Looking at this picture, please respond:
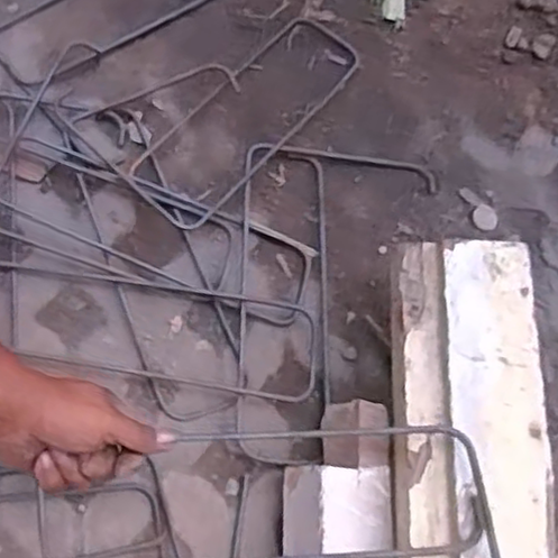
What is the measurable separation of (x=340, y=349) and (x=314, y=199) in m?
0.173

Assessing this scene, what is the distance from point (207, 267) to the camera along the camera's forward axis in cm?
78.1

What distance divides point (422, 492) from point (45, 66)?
1.896 ft

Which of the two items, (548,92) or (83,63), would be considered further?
(548,92)

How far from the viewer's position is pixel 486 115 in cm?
93.8

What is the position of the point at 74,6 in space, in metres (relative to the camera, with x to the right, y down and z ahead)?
(-0.240, -0.320, 0.825)

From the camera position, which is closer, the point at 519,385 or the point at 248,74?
the point at 519,385

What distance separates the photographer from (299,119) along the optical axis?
86.2cm

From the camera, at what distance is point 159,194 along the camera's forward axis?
77.1 centimetres

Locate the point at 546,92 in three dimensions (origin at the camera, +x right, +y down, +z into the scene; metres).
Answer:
(0.312, -0.227, 0.973)

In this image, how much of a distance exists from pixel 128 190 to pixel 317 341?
25.2cm

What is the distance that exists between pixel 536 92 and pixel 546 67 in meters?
0.037

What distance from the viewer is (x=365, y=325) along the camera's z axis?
80.9cm

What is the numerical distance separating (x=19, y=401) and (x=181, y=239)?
325 millimetres

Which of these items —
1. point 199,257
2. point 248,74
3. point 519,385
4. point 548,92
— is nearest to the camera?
point 519,385

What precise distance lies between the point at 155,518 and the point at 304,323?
25.7 cm

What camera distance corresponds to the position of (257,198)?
82.0 centimetres

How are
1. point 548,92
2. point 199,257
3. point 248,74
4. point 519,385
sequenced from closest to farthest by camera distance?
point 519,385, point 199,257, point 248,74, point 548,92

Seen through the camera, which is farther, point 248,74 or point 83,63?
point 248,74

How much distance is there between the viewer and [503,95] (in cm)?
95.6

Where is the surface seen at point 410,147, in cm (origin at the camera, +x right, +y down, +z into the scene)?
(14.3, -15.2, 89.3)

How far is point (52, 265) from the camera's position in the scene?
71.9 cm

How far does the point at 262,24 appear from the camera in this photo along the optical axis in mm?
899
